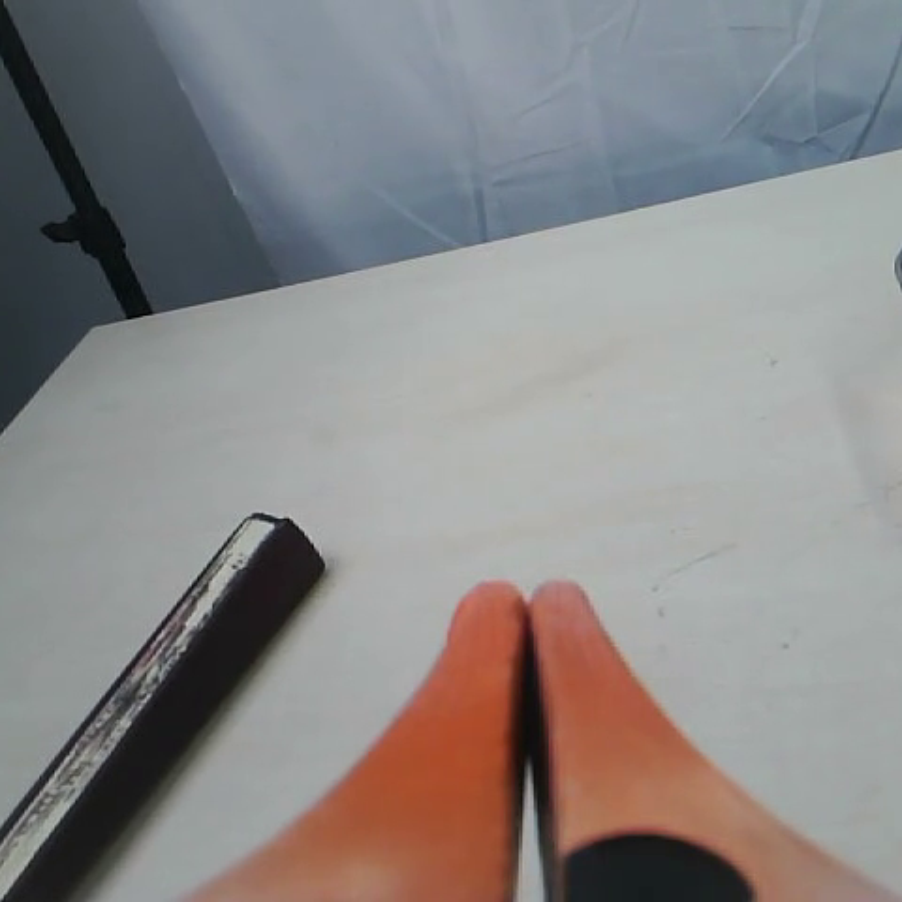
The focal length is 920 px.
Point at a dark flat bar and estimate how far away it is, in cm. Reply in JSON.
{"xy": [145, 715], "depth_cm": 34.7}
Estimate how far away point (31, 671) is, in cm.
42.0
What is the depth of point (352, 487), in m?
0.474
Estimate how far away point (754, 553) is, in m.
0.368
